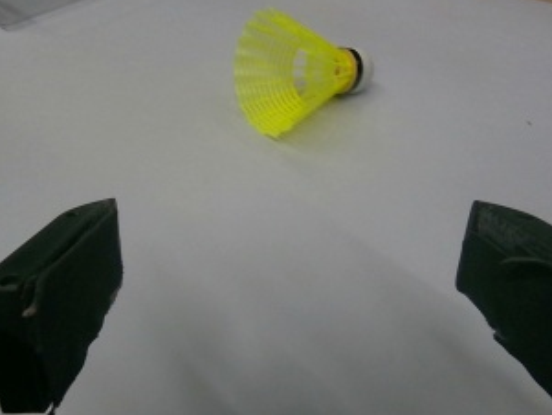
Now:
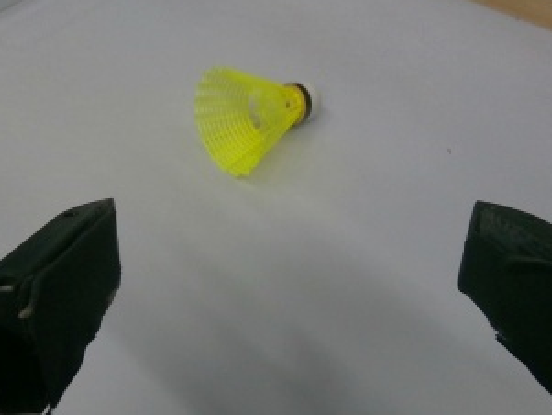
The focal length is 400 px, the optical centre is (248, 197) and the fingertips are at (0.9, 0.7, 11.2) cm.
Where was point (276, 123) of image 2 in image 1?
[321, 91]
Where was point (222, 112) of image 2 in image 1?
[264, 78]
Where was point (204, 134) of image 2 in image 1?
[242, 98]
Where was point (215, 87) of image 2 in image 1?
[257, 45]
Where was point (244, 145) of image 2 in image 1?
[285, 110]
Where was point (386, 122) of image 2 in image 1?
[446, 96]
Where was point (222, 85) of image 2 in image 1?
[265, 44]
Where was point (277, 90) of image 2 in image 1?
[327, 51]
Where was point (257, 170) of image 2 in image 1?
[297, 135]
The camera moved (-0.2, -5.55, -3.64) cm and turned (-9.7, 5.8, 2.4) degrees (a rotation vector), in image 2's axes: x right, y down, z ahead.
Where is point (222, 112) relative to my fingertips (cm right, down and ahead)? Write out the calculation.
In image 1: (264, 78)
Lens distortion: small
With the camera's turn undone = (264, 78) rotated by (9.7, -5.8, -2.4) degrees = (216, 0)
Parallax in y = 0 - 112 = -112 px
Pixels from centre = 0 - 197 = -197 px
Depth = (focal length * move down - pixels from centre * move ahead) / parallax = (400 * (-5.55) - (-197) * (-3.64)) / (-112) = (-2220 - 717.08) / (-112) = -2937.08 / (-112) = 26.2 cm
Right of the camera = (x - centre x) * depth / focal length = (222 - 248) * 26.2 / 400 = -1.7 cm
Down from the camera = (y - centre y) * depth / focal length = (112 - 197) * 26.2 / 400 = -5.6 cm
From the fingertips = (right, down, depth) - fingertips = (-1.7, -5.6, 26.2) - (0.9, 0.7, 11.2) = (-2.6, -6.3, 15.0) cm
Between the fingers? no
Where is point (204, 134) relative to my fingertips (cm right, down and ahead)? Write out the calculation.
In image 1: (242, 98)
Lens distortion: small
With the camera's turn undone = (242, 98) rotated by (9.7, -5.8, -2.4) degrees = (194, 22)
Parallax in y = 22 - 134 = -112 px
Pixels from centre = 22 - 197 = -175 px
Depth = (focal length * move down - pixels from centre * move ahead) / parallax = (400 * (-5.55) - (-175) * (-3.64)) / (-112) = (-2220 - 637) / (-112) = -2857 / (-112) = 25.5 cm
Right of the camera = (x - centre x) * depth / focal length = (204 - 248) * 25.5 / 400 = -2.8 cm
Down from the camera = (y - centre y) * depth / focal length = (134 - 197) * 25.5 / 400 = -4.0 cm
From the fingertips = (right, down, depth) - fingertips = (-2.8, -4.0, 25.5) - (0.9, 0.7, 11.2) = (-3.7, -4.7, 14.3) cm
Between the fingers? no
